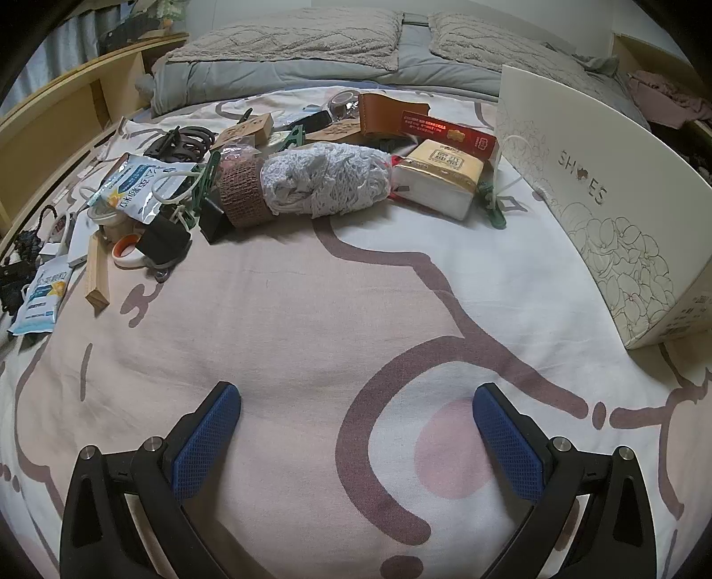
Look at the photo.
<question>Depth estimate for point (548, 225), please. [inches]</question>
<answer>About 6.8 inches.</answer>
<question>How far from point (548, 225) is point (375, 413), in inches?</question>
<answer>Straight line: 7.6 inches.</answer>
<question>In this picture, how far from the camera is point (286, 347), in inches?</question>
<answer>Estimated at 4.3 inches.</answer>
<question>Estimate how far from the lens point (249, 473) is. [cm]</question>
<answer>Approximately 7.9 centimeters.</answer>
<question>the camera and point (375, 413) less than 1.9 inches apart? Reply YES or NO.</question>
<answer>NO.</answer>
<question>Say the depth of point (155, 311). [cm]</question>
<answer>Looks like 12.1 centimeters.</answer>
